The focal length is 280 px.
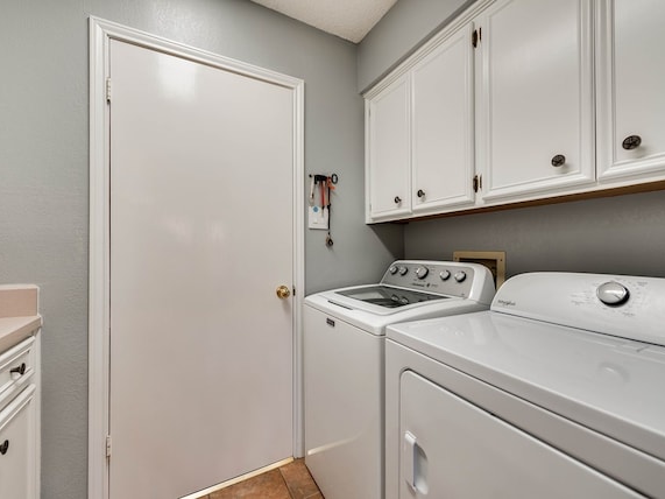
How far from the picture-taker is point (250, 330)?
1.57 meters

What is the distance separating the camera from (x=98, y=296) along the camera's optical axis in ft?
4.13

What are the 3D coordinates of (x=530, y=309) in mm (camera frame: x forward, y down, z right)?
(1029, 223, 739)

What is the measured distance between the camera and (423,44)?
1.42 meters

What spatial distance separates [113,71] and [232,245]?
91 cm

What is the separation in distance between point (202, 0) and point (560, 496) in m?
2.23

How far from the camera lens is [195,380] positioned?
1440 millimetres

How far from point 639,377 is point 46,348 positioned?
74.9 inches

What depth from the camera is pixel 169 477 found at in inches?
54.6

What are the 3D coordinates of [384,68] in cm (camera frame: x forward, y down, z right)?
(164, -106, 31)

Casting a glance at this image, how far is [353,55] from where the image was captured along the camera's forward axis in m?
1.90

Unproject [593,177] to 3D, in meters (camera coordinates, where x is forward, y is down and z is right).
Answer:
(0.86, -0.22, 0.82)

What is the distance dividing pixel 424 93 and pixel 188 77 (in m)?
1.19

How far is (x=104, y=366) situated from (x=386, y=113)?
1.93 m

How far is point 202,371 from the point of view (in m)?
1.46

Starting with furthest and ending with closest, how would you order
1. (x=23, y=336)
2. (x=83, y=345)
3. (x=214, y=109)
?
(x=214, y=109), (x=83, y=345), (x=23, y=336)

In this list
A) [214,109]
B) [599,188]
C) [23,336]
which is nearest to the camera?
[599,188]

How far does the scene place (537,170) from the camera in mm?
998

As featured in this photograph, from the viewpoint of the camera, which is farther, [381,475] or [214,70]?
[214,70]

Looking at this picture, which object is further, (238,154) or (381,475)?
(238,154)

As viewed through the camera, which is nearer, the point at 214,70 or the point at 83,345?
the point at 83,345

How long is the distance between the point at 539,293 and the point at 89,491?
201 cm

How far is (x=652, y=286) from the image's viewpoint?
806 millimetres
